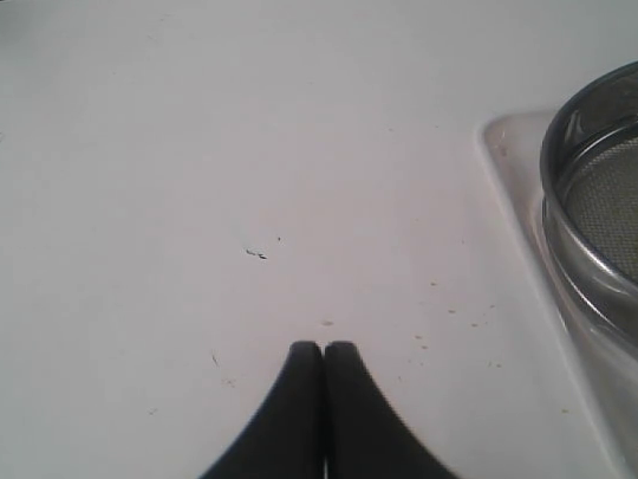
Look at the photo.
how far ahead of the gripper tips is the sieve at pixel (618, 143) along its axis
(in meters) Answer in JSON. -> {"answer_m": 0.230}
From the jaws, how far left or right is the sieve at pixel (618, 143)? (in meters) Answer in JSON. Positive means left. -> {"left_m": -0.172}
